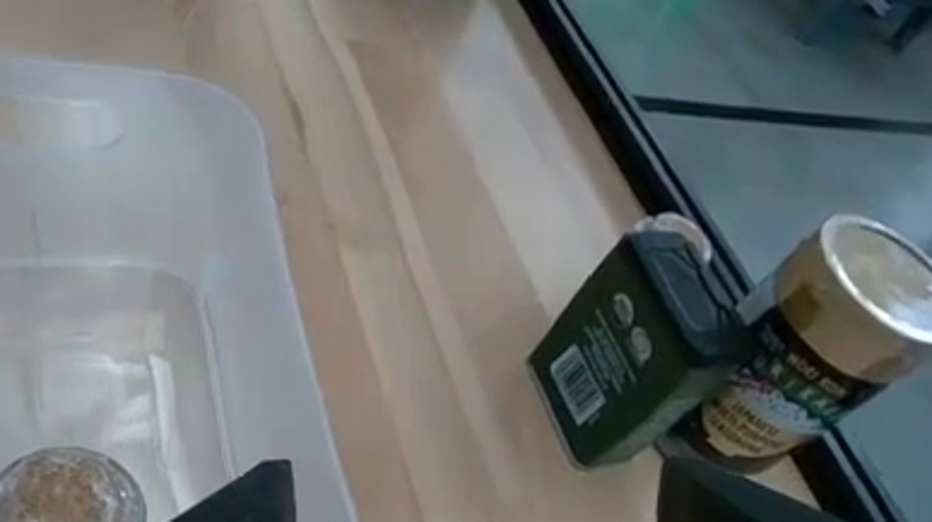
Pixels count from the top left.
Query: To fix the centring error on the squat round jar, should the camera be rotated right or left?
Result: left
Query: Does a leftward nudge carry the squat round jar toward the centre or away from the centre of the image?
Result: away from the centre
Query: Swinging the camera left or right would put the dark packet at [615, 369] farther from the centre of view. Which is it?
Result: left
Query: If both were the same real size, which would look smaller in the photo: the dark packet at [615, 369] or the squat round jar?
Result: the dark packet
Query: If a spotlight crossed the photo starting at the left edge, would it light the dark packet at [615, 369] after or before lighting the centre?
Result: after
Query: To focus on the squat round jar instead of the dark packet at [615, 369], should a photographer set the lens nearer or farther?
Result: nearer
